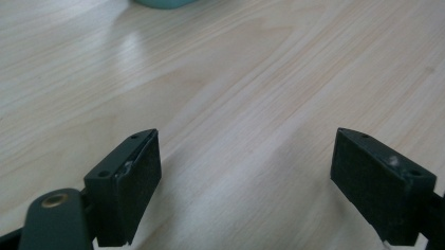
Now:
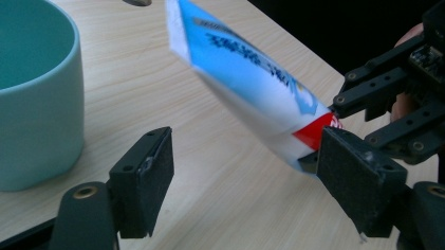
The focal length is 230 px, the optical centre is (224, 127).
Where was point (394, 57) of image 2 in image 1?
moved
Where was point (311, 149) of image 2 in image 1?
moved
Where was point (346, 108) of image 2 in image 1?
moved
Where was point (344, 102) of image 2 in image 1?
moved
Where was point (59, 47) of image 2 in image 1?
out of view
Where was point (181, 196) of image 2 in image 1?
[318, 12]
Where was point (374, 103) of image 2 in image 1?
moved
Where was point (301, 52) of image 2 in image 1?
out of view
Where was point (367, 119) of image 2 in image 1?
moved
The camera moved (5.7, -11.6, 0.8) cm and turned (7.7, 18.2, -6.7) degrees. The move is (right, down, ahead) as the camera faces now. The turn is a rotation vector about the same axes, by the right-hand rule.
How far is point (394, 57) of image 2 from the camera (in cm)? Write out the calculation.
Match in image 1: it moved, so can't triangulate
Estimated depth ≈ 16.2 cm
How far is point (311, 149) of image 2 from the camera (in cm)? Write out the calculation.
Match in image 1: it moved, so can't triangulate
Estimated depth ≈ 14.7 cm
